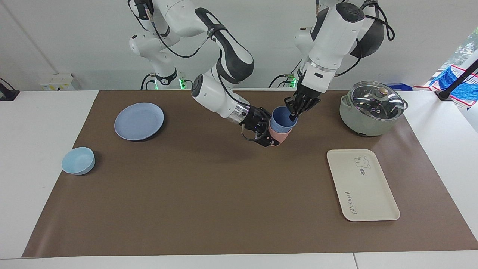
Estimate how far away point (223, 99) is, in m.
0.672
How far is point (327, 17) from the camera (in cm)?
53.3
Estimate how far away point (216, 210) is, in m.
0.866
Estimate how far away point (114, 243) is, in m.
0.796
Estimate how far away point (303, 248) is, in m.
0.792
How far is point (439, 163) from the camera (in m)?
1.011
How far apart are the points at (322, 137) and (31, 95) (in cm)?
148.1
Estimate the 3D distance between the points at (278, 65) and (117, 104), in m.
1.272
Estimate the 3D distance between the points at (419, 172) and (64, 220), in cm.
142.7
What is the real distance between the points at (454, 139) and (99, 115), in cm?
170.8
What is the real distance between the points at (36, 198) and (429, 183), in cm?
156.8
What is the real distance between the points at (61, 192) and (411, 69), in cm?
258.3
